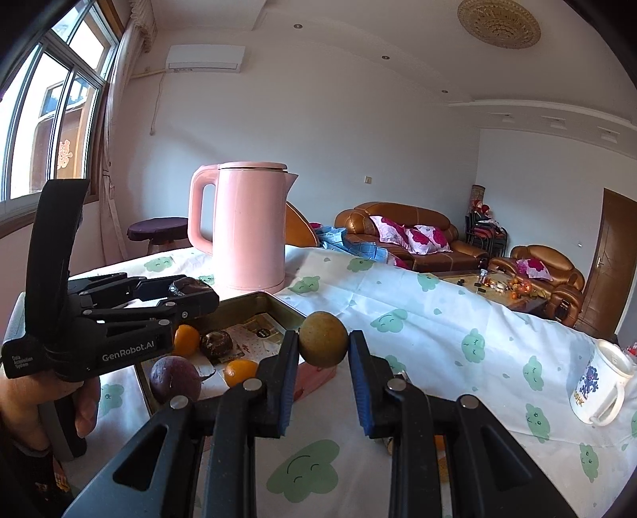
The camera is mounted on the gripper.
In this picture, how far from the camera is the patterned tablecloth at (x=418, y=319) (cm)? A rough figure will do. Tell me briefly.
Roughly 37 centimeters from the viewpoint.
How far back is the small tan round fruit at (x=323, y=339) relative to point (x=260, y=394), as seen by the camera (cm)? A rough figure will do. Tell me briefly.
by 4 centimeters
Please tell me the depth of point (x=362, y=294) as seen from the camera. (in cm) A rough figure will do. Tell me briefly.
Depth: 42 centimeters.
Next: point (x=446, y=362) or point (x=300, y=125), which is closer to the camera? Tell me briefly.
Point (x=446, y=362), it seems.
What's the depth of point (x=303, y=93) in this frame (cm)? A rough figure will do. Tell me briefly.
It's 214 centimeters away.
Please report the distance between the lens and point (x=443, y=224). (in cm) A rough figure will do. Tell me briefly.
322 centimeters or so.
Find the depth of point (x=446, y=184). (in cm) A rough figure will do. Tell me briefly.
It's 341 centimeters away.
